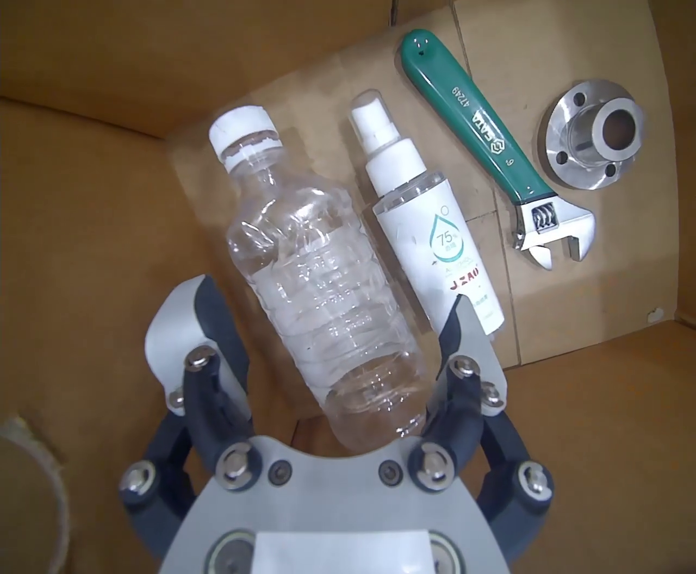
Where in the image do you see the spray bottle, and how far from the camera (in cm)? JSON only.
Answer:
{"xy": [429, 218], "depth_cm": 12.9}

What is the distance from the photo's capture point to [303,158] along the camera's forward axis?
6.05 inches

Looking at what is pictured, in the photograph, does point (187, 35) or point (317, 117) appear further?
point (317, 117)

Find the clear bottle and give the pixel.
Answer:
[311,272]

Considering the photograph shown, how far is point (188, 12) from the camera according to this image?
0.087 m

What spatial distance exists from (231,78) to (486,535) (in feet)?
0.673

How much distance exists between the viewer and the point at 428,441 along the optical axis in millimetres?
62

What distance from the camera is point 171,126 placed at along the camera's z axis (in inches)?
6.27

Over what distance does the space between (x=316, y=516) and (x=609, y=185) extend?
21.7 centimetres

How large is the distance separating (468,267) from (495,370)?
0.062 meters

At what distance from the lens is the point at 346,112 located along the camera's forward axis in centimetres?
14.4

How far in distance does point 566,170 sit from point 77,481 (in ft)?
0.911

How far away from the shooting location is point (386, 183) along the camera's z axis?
0.135 meters

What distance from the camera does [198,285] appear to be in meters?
0.106

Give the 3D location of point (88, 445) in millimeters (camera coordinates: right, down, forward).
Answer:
(-102, 64, 97)

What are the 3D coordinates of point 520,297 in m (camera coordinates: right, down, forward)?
(0.119, 0.005, 0.167)

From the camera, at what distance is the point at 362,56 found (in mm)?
135

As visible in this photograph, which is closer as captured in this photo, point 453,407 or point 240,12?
point 453,407

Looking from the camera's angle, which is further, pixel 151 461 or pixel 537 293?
pixel 537 293
